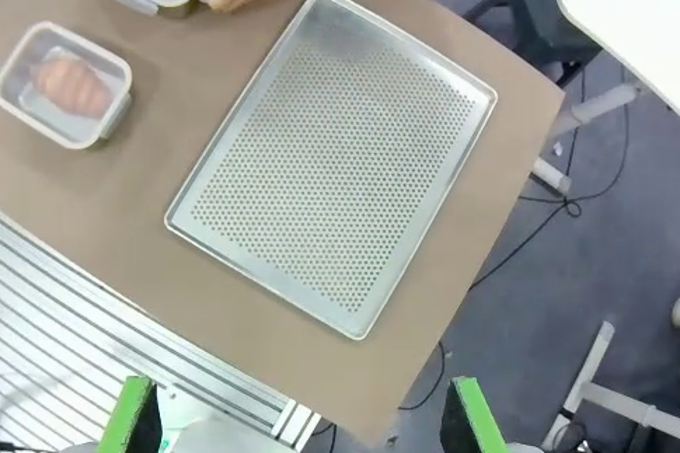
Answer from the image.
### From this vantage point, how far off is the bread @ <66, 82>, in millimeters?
611

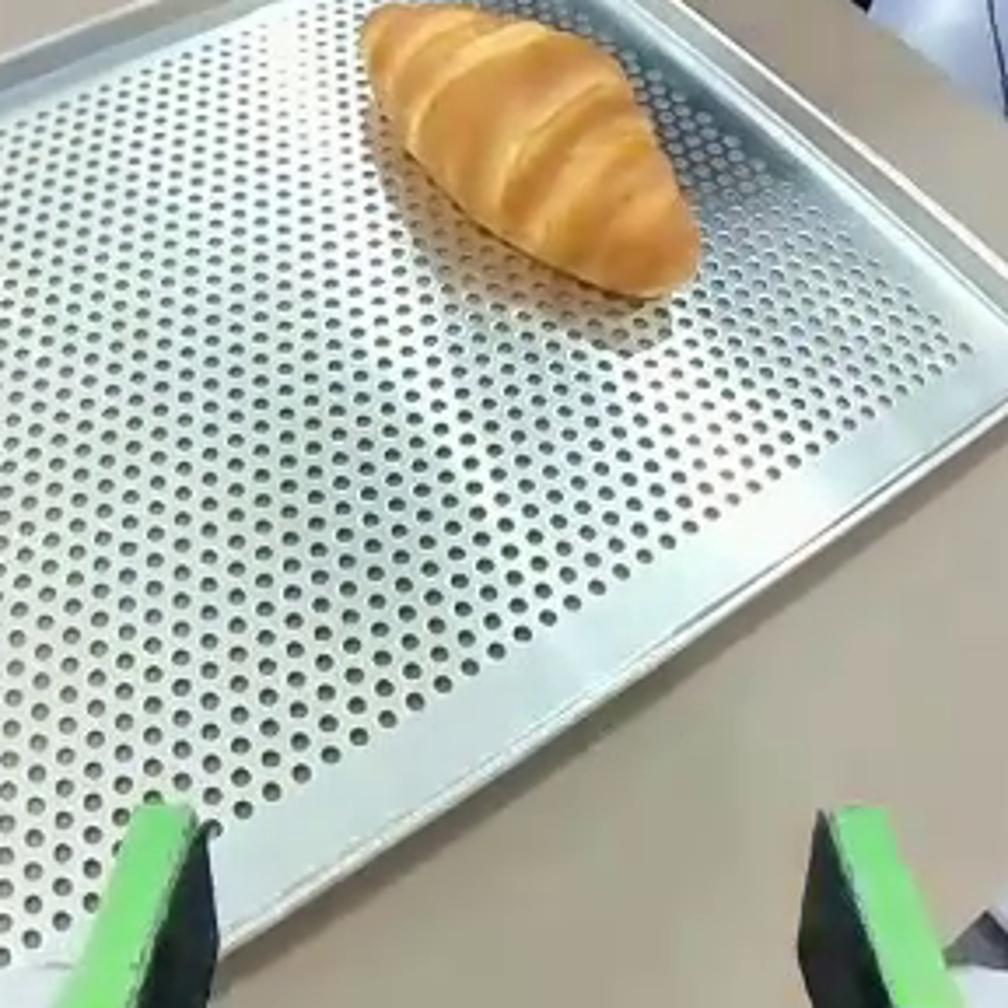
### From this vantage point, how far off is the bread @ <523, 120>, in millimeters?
360

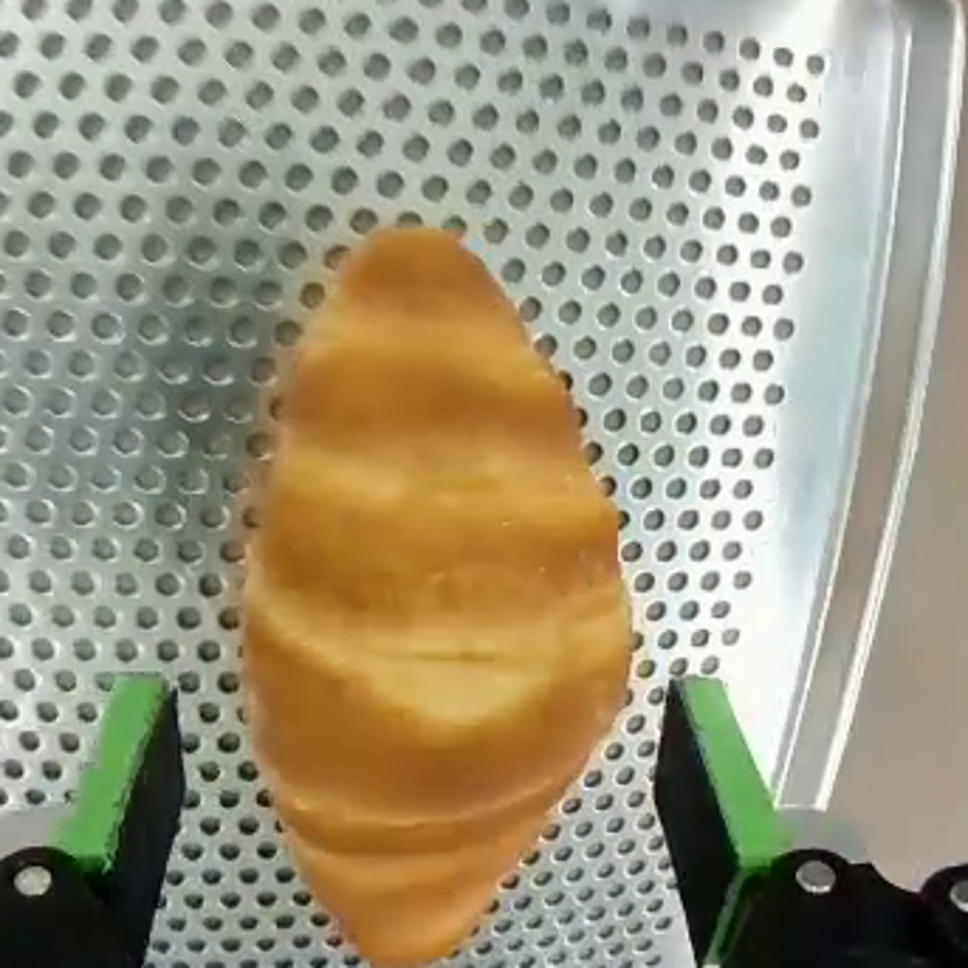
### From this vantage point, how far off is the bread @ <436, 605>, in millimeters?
150

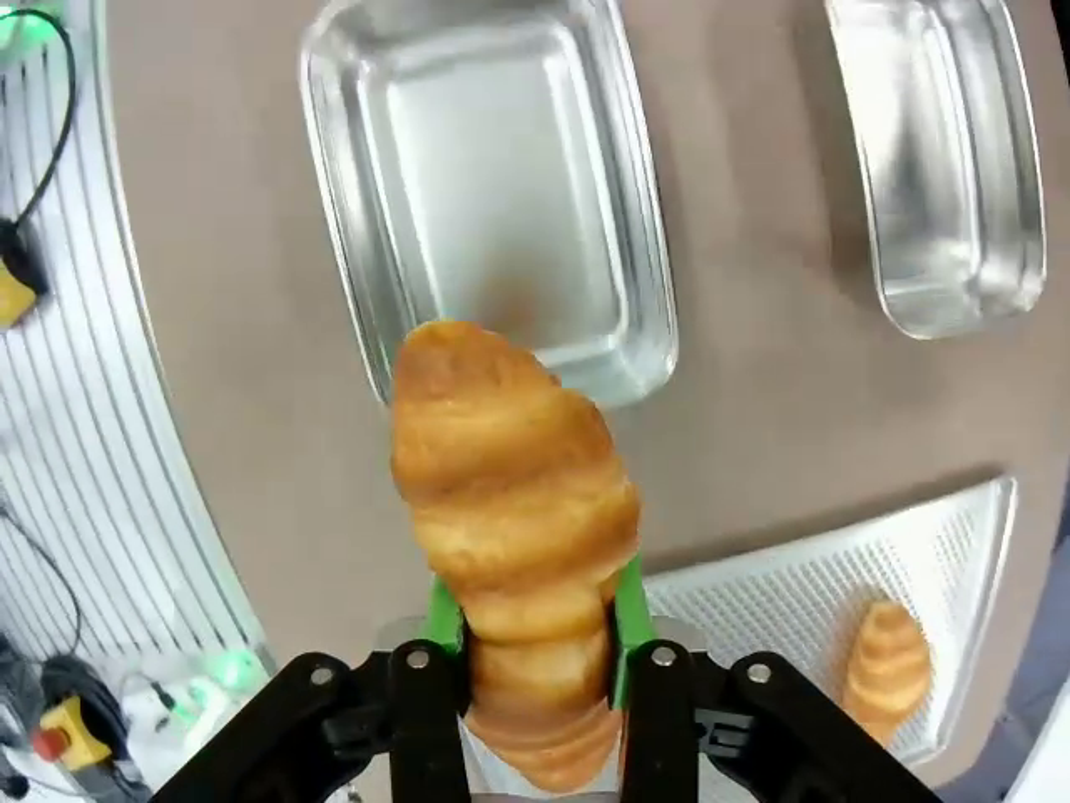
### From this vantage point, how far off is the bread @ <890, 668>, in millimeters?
332

